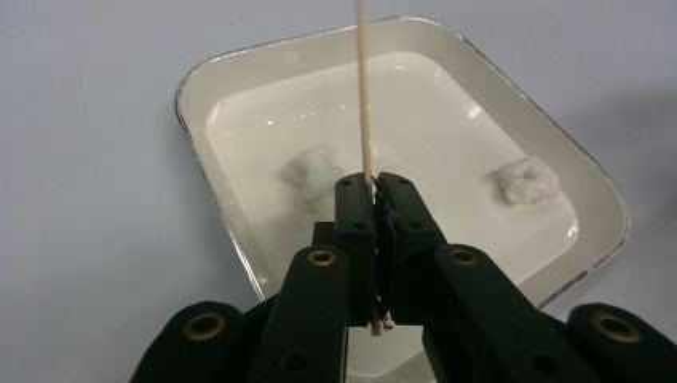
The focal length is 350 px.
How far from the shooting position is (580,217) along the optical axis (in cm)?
15.2

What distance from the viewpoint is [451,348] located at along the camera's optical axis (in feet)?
0.210

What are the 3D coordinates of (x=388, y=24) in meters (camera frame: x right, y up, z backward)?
(0.027, 0.090, -0.186)

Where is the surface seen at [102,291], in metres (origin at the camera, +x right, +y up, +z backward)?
(-0.078, -0.033, -0.114)

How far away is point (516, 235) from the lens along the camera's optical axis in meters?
0.145

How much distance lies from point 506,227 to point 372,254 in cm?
9.5

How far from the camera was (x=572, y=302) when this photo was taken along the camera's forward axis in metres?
0.135

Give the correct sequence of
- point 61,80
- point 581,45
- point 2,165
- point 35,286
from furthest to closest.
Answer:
point 581,45 > point 61,80 > point 2,165 > point 35,286

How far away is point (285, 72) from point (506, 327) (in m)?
0.153

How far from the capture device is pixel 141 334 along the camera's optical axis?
0.109 metres

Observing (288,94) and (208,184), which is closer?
(208,184)

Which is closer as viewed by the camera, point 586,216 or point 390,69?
point 586,216

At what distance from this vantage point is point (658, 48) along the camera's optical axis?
24.3 cm

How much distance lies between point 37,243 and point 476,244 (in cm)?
16.2

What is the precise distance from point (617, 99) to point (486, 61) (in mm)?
97

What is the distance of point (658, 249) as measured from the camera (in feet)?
0.505

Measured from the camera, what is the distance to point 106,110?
15.3 centimetres

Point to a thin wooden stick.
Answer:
(364, 88)
